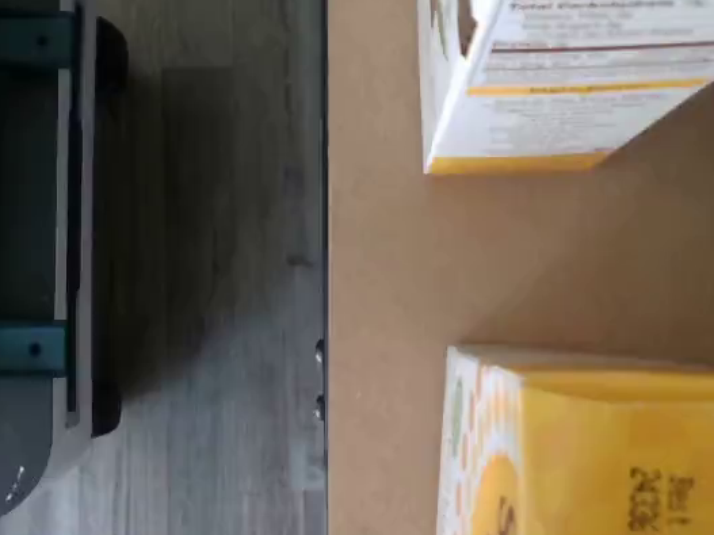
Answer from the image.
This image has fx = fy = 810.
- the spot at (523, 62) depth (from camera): 14.1 cm
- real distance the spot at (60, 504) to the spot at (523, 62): 94.6 cm
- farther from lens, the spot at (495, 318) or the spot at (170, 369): The spot at (170, 369)
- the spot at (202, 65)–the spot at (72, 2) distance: 31.9 cm
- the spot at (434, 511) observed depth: 24.6 cm
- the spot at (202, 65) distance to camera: 99.7 cm
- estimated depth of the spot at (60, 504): 95.7 cm
